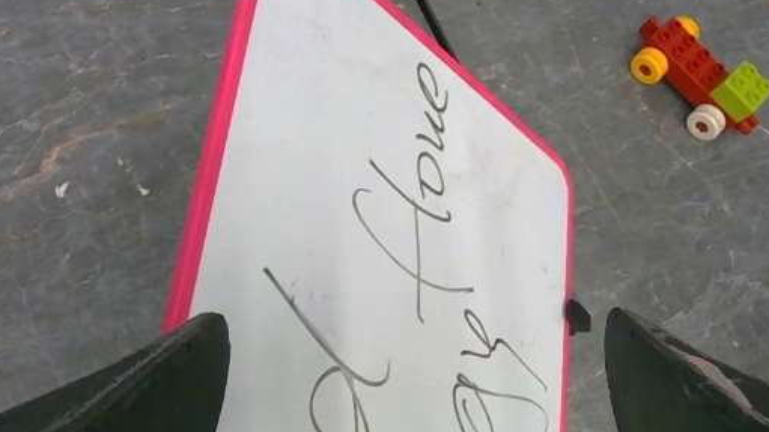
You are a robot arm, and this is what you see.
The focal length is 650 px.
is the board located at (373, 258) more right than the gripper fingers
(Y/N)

N

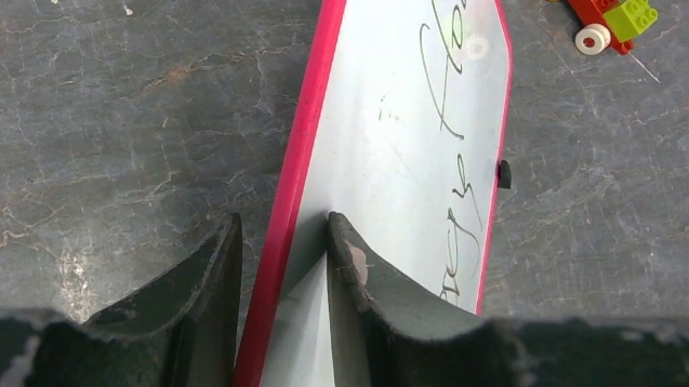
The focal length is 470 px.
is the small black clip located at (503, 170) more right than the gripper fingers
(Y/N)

Y

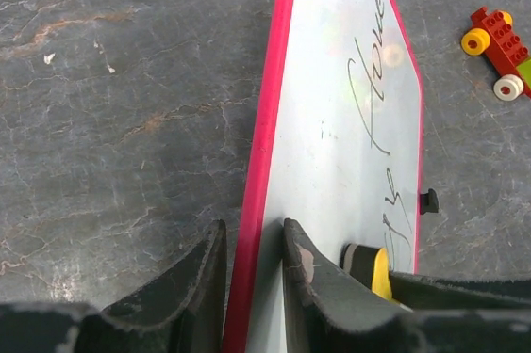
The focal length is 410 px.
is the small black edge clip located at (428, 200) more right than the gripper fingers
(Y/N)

Y

